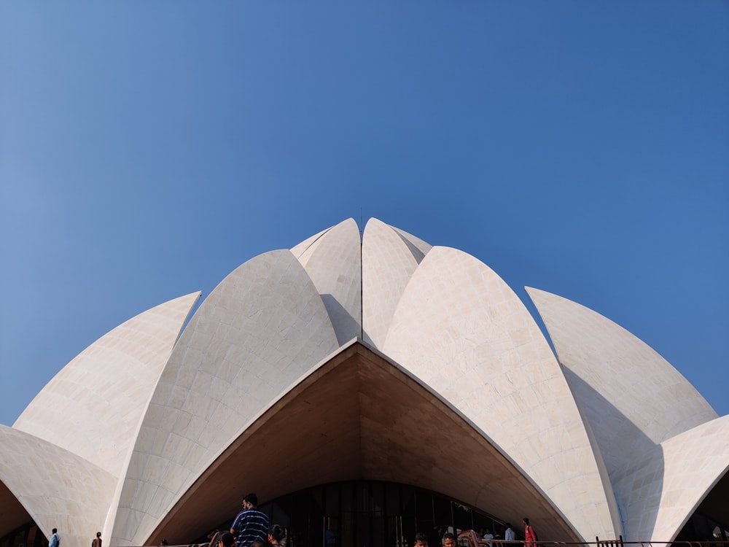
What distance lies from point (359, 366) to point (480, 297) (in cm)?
475

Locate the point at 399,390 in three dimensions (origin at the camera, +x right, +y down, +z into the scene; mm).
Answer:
(679, 2296, 11055)

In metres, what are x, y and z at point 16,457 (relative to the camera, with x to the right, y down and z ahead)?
(-7.21, 3.81, 11.66)

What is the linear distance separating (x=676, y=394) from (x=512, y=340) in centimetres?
606

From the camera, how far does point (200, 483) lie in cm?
1080

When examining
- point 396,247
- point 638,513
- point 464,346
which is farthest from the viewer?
point 396,247

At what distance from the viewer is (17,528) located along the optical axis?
15.2m

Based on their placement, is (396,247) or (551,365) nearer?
(551,365)

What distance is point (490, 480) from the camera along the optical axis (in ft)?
39.5

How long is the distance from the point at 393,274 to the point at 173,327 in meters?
7.39

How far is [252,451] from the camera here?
1150 cm

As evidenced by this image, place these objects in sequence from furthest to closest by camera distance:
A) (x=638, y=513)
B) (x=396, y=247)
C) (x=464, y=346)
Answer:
(x=396, y=247) → (x=464, y=346) → (x=638, y=513)

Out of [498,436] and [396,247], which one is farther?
[396,247]

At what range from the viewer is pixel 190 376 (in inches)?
514

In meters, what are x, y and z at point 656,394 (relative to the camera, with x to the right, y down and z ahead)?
(7.92, 3.29, 15.28)

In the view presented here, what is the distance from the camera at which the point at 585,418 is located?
12.2m

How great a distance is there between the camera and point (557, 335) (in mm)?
16344

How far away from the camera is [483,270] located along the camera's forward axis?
1452cm

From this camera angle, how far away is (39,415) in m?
15.5

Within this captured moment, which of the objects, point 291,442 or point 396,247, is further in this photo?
point 396,247

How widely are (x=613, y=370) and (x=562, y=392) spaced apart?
4.44m

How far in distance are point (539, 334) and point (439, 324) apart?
2711mm

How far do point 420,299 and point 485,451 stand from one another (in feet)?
17.1
